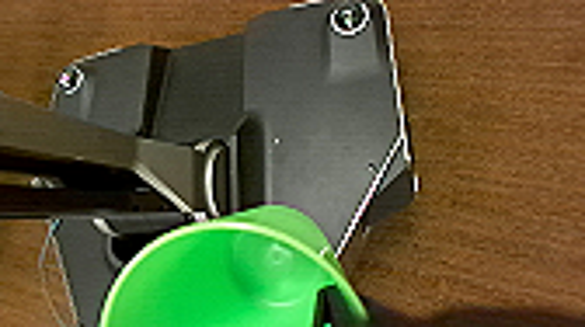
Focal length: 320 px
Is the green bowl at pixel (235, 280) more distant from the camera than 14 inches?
No.
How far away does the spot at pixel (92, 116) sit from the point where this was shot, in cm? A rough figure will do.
58 centimeters.
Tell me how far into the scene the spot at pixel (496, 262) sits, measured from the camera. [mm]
615 millimeters.
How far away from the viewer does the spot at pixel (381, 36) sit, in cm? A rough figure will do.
45 centimeters.
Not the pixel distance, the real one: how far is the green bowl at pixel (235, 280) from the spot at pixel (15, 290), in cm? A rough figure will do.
116 centimeters.
